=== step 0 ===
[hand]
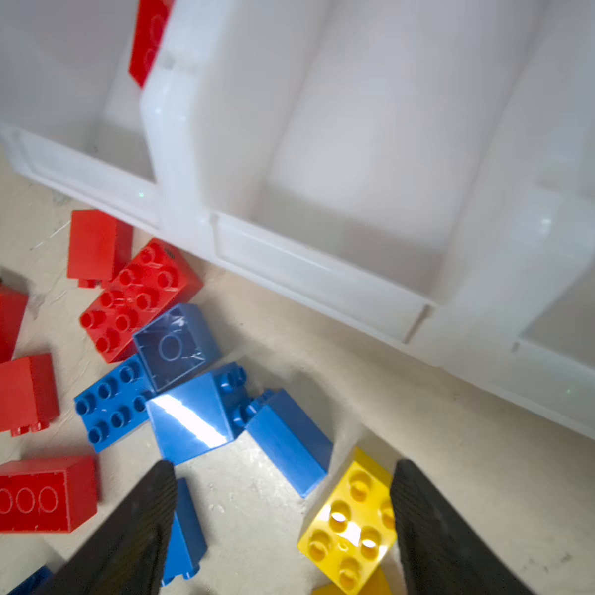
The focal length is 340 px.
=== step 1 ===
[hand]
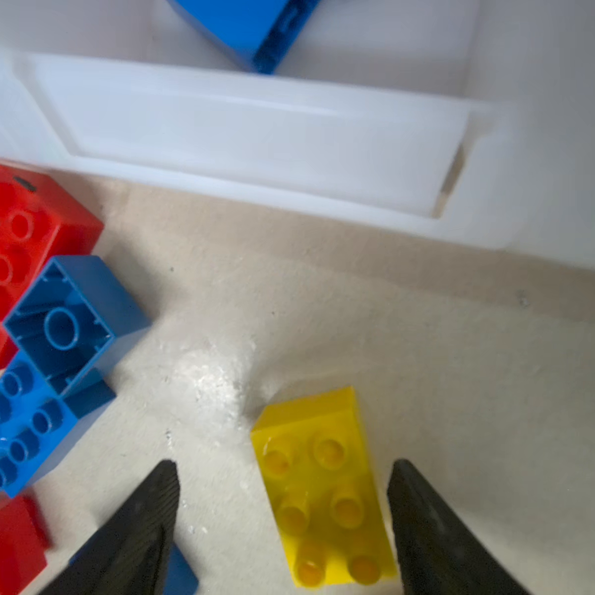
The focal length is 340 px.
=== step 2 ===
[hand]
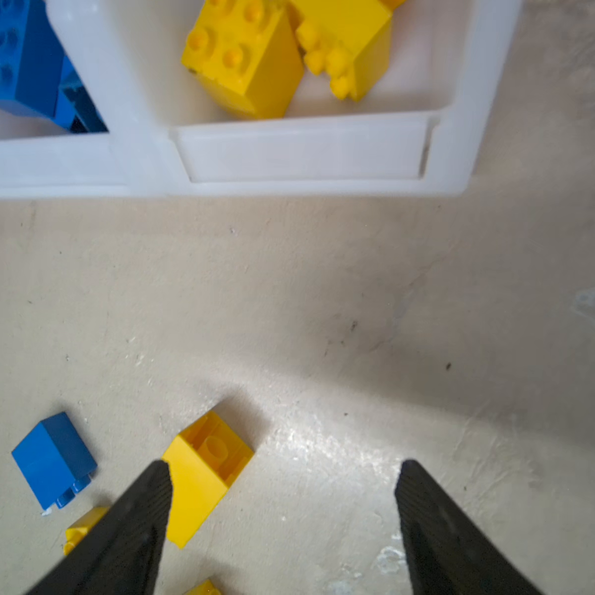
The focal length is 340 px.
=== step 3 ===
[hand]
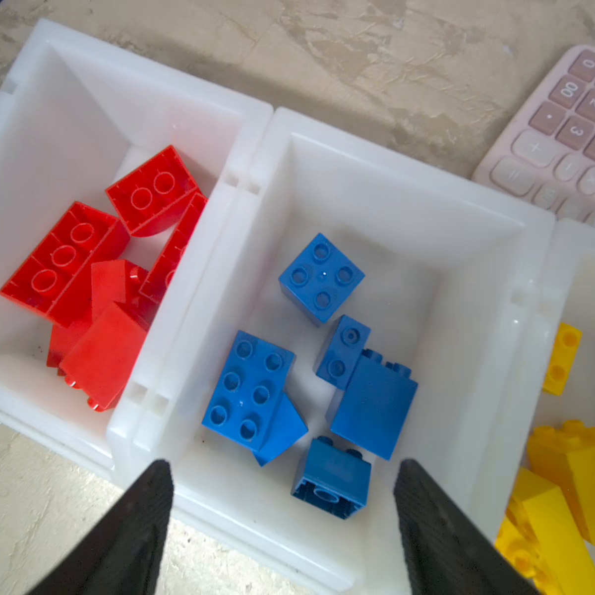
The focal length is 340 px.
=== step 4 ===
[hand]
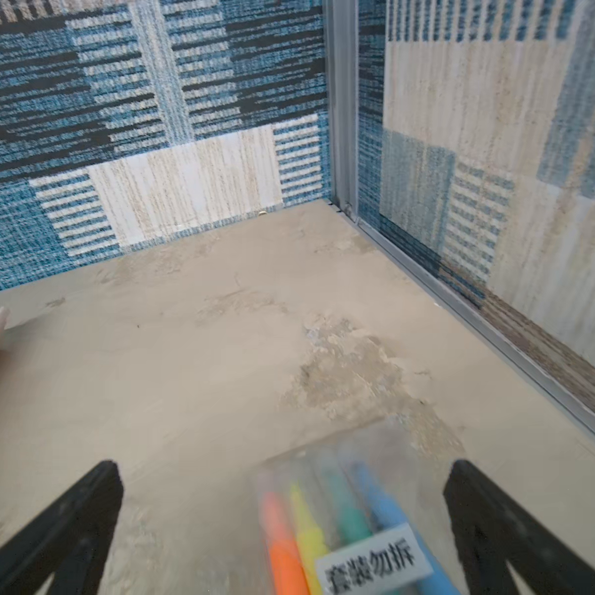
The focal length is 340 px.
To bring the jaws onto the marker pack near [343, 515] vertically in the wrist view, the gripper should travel 8.7 cm down.
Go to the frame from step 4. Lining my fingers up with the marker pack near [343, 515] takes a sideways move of 3.2 cm to the right.
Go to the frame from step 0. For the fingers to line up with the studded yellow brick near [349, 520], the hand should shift 3.1 cm to the right.
